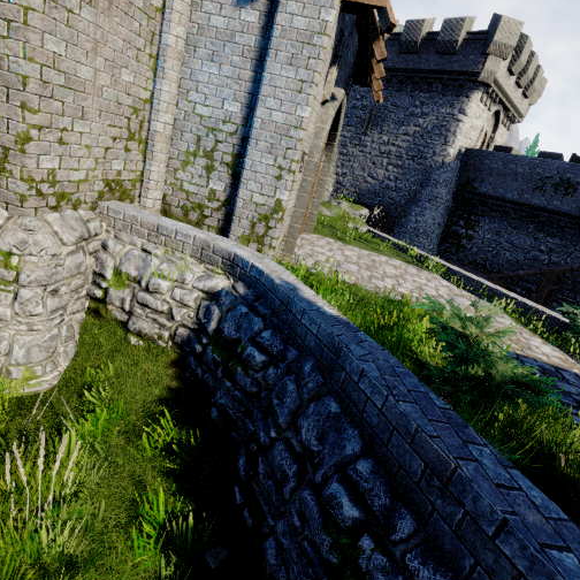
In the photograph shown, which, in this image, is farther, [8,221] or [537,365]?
[537,365]

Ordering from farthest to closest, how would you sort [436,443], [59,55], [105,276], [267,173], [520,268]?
[520,268] → [267,173] → [105,276] → [59,55] → [436,443]

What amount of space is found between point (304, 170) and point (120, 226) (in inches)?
159

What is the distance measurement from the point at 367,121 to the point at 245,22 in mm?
23024

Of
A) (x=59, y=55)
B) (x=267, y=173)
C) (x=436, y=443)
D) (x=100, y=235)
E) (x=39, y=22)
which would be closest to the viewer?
(x=436, y=443)

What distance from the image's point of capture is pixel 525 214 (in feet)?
74.1

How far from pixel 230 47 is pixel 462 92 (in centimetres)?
2174

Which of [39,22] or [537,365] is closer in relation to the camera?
[39,22]

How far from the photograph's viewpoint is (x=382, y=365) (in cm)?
344

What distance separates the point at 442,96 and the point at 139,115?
76.0 feet

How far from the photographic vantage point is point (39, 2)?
13.6 feet

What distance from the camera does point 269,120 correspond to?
6603 millimetres

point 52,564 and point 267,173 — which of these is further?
point 267,173

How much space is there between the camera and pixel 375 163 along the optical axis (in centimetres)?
2719

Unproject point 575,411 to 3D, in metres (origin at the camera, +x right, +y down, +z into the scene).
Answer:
(3.74, 1.59, 5.16)

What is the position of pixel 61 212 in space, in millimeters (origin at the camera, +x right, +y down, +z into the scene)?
(-3575, -1213, 5494)

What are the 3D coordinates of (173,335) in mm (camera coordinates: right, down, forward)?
(-1836, 705, 5650)

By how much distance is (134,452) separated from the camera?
477 cm

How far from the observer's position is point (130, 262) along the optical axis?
5.82 meters

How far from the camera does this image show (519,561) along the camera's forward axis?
208 centimetres

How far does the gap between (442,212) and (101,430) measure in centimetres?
2470

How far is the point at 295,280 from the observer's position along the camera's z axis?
510 cm

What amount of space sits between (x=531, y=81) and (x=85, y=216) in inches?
1255
